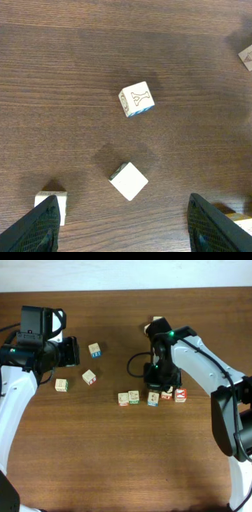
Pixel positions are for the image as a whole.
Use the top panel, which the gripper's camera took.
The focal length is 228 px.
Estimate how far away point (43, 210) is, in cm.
7.8
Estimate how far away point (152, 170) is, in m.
0.285
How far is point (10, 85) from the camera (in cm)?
26.8
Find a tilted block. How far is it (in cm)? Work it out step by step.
Position in the image: (128, 180)
Endpoints: (117, 169), (139, 192)
Apparent span = sqrt((139 - 117)**2 + (192 - 169)**2) = 32 px
True span ~ 3.4 cm
Depth = focal length * true span / apparent span = 228 * 3.4 / 32 = 24.2 cm
